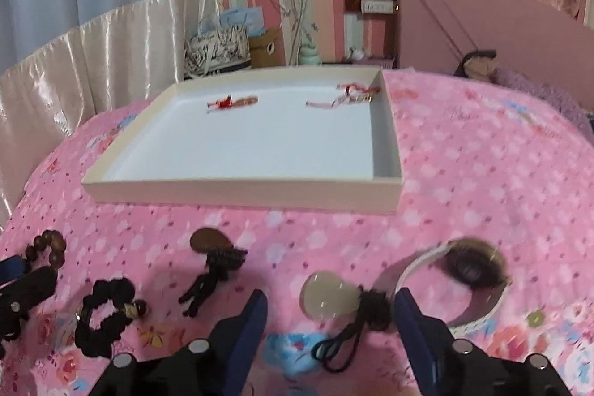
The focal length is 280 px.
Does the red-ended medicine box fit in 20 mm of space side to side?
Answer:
not visible
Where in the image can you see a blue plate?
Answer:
not in this picture
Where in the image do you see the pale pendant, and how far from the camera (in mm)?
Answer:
(329, 296), 172 mm
